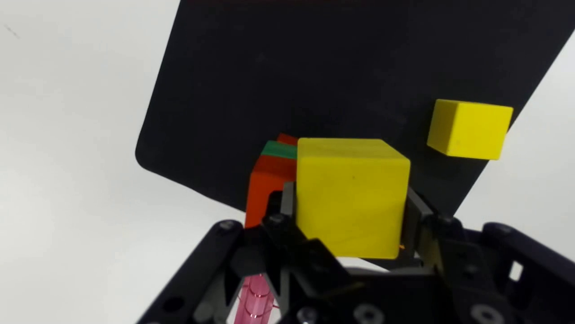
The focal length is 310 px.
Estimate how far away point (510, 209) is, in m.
0.353
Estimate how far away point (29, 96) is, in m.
0.352
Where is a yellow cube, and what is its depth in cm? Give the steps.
Pixel: (352, 205)
Opposite edges: (296, 196), (405, 199)
Size in pixels = sqrt((405 - 296)^2 + (199 - 196)^2) = 109 px
Physical size ≈ 5.2 cm
Depth = focal length * physical size / size in pixels = 310 * 5.2 / 109 = 14.8 cm
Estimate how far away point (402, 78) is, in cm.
32.2
